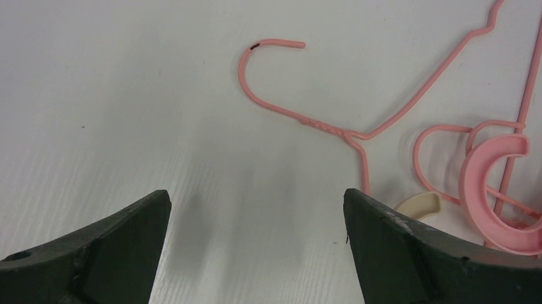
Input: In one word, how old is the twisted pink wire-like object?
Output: Unknown
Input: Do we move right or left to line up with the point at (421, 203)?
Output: Right
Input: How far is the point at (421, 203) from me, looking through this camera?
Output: 203 millimeters
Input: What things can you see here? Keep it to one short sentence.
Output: I can see two black gripper fingers, pink wire-like pieces, a thick pink curved part, a beige curved piece and a whitish surface.
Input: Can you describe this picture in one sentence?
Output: Two dark gripper fingers reach over a pale surface where a bent, twisted pink wire-like piece lies near a cluster of other pink parts and a curved beige piece.
